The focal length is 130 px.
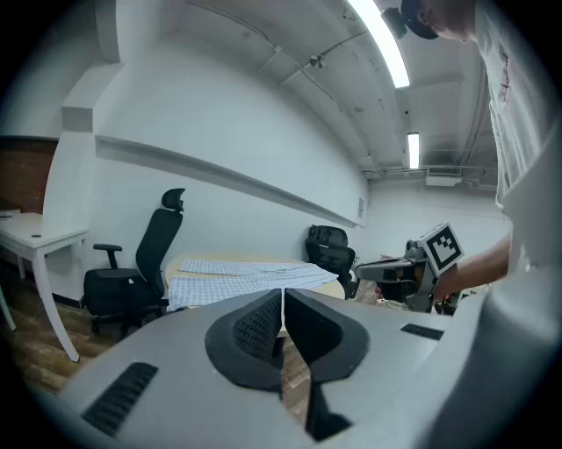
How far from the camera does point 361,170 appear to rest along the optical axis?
3462mm

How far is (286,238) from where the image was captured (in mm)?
1950

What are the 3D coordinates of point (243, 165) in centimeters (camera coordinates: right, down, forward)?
(-39.0, -61.9, 129.3)

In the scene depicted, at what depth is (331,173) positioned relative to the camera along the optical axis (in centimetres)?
236.8

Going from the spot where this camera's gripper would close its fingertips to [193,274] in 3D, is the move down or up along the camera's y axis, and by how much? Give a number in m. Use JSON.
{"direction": "down", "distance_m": 0.165}

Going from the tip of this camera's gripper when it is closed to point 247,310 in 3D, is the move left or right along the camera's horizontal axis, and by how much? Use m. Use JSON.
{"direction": "left", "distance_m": 0.028}

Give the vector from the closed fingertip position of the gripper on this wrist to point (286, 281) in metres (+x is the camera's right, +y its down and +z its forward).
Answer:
(0.020, 0.233, 0.519)

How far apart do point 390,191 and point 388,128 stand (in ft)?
7.386

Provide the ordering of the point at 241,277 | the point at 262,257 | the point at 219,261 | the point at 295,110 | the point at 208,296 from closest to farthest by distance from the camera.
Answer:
the point at 208,296
the point at 241,277
the point at 219,261
the point at 262,257
the point at 295,110

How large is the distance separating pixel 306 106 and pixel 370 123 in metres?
1.324

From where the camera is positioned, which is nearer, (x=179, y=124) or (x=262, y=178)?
(x=179, y=124)

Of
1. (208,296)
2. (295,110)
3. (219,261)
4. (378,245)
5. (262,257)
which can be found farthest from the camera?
(378,245)

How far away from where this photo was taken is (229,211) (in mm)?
1379

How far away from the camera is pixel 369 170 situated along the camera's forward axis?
334.2 cm

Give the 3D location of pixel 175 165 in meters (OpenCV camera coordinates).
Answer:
(-0.978, -0.548, 0.978)

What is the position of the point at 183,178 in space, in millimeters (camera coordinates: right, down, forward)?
(-914, -430, 1042)

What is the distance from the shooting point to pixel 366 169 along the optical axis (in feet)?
11.046

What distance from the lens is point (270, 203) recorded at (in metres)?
1.723

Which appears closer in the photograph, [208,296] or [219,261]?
[208,296]

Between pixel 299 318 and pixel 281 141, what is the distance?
187.7cm

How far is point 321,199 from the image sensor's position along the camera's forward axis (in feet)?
7.274

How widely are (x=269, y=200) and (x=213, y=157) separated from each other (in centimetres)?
83.6

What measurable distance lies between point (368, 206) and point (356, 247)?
1448 mm

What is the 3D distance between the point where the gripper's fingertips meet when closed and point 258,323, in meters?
0.045

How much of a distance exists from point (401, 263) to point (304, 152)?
2.043m

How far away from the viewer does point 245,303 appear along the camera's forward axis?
77 millimetres

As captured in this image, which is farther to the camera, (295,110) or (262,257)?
(295,110)
